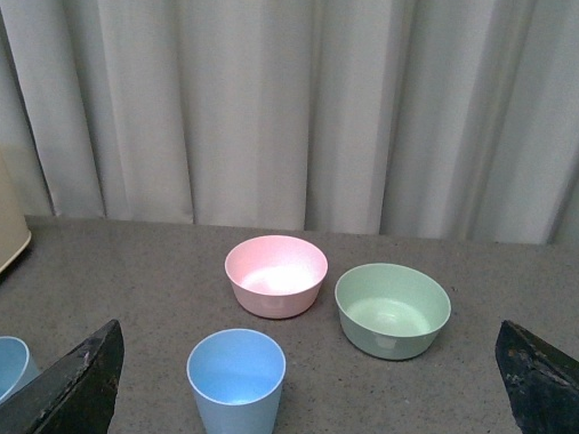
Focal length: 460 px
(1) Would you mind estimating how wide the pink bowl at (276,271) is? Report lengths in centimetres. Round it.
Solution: Approximately 11cm
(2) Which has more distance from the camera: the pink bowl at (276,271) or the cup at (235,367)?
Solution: The pink bowl
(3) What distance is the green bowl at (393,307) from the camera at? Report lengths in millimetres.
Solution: Approximately 528mm
